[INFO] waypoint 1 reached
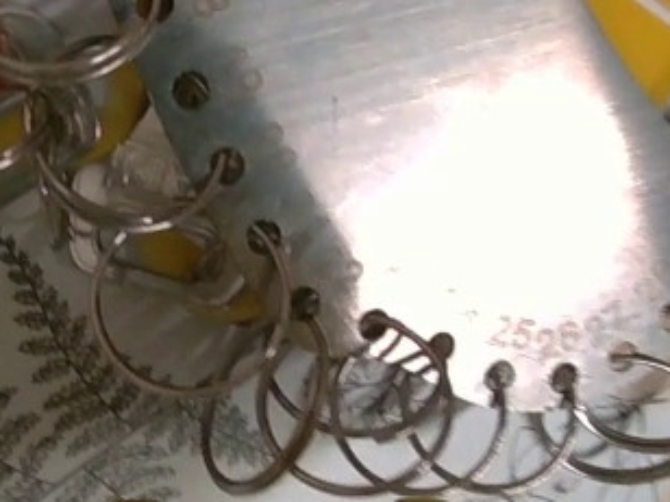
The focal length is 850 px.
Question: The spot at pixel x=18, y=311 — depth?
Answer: 10.4 centimetres

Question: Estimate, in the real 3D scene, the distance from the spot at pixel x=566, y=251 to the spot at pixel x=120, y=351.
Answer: 5.9 centimetres

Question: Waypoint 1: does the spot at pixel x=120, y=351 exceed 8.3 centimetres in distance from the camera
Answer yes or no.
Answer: Yes

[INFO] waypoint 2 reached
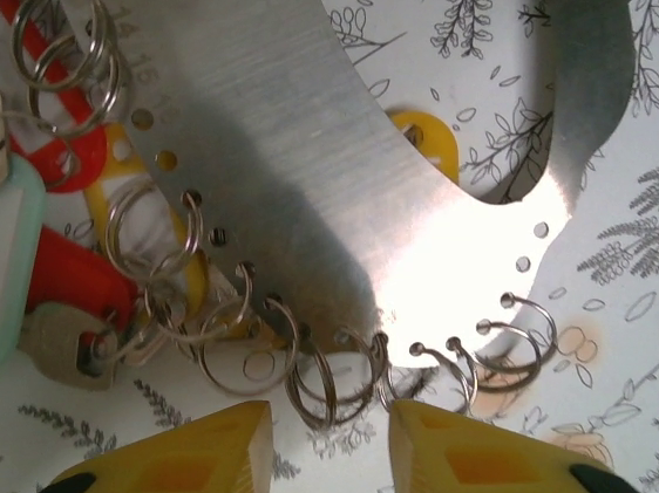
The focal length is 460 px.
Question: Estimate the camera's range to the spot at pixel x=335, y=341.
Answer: 11.0 centimetres

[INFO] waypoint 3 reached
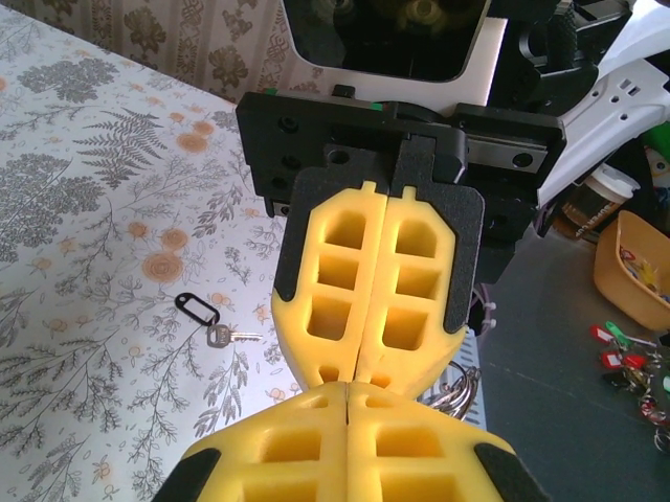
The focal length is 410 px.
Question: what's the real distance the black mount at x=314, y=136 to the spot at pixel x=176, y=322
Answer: 32.4 centimetres

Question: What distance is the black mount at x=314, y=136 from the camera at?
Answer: 12.5 centimetres

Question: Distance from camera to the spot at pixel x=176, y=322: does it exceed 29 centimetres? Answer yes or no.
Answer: Yes

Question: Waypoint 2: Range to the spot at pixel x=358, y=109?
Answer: 10.5 centimetres

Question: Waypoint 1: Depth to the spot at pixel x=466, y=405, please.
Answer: 12.4 centimetres

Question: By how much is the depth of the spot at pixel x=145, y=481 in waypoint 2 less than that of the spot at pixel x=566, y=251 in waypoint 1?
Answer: 4.7 centimetres

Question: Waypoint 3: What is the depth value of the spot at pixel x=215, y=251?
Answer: 46.3 centimetres

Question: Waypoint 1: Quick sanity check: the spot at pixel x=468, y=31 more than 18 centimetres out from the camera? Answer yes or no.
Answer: No

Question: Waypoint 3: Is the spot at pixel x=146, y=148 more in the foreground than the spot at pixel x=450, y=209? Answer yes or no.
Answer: No

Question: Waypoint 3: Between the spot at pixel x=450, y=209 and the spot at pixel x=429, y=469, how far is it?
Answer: 6.8 centimetres

